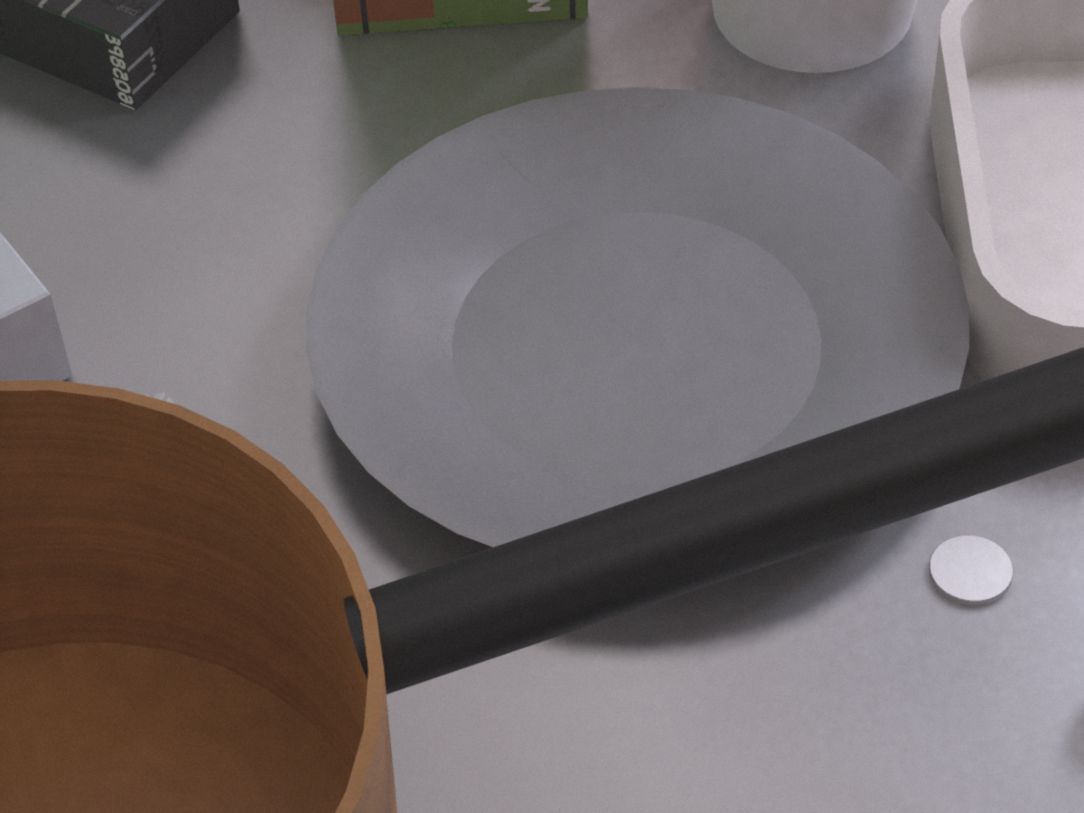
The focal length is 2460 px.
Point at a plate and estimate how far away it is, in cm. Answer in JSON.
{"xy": [621, 304], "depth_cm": 67.5}
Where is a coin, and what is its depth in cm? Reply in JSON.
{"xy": [970, 570], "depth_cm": 61.4}
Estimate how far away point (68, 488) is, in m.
0.563
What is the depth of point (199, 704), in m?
0.593
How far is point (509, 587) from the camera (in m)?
0.494
